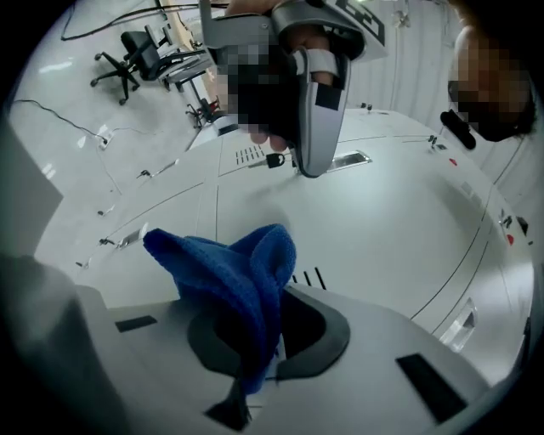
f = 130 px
Operator: I'm wondering how far the point at <165, 296> is from the point at <378, 149>. Report lengths in inches.
Robot: about 16.6 inches
Operator: If I'm looking through this camera, how far away is the point at <361, 189> (inches)?
Robot: about 5.8 inches
Operator: Answer this for the image: the point at <378, 149> closer to the camera than the point at <371, 185>? Return a boolean.
Robot: false
Operator: Depth estimate for the point at <232, 175>, please. Report lengths in inches.
Robot: about 8.6 inches
Operator: What is the distance between the point at <361, 189> and the point at <347, 172>, measured point to point (inches)?
Robot: about 1.4 inches
Operator: Checking: how far is the point at <165, 296> from my camera right now (inches)?
Robot: about 4.4 inches
Operator: Which is the closer of the two, the point at <347, 172> or the point at <347, 119>?
Robot: the point at <347, 172>
Operator: Please compute the straight-line distance between the point at <371, 185> and the point at <232, 175>. Report lengths in inches.
Robot: about 8.7 inches
